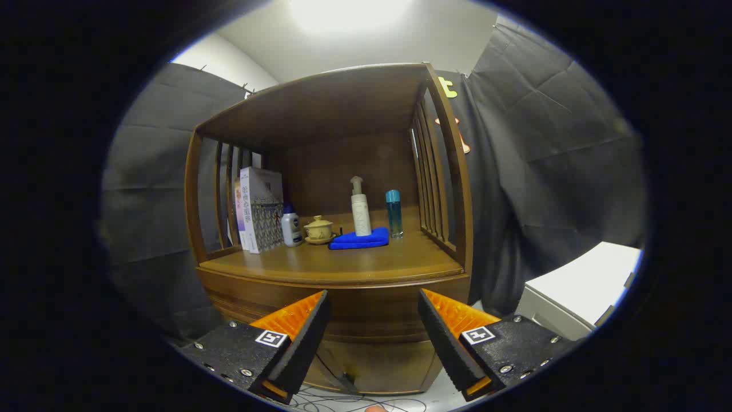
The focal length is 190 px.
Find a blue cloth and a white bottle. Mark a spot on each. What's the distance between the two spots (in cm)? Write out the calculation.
Blue cloth: pixel (349, 241), depth ≈ 42.6 cm
White bottle: pixel (359, 206), depth ≈ 50.3 cm
Offset in the image plane ≈ 9.5 cm
Depth offset = 50.3 − 42.6 = 7.7 cm
Straight-line distance = √(offset in the image plane² + depth offset²) = √(9.5² + 7.7²) = 12.2 cm
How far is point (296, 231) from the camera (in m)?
0.494
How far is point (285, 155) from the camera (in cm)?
60.2
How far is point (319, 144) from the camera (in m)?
0.588
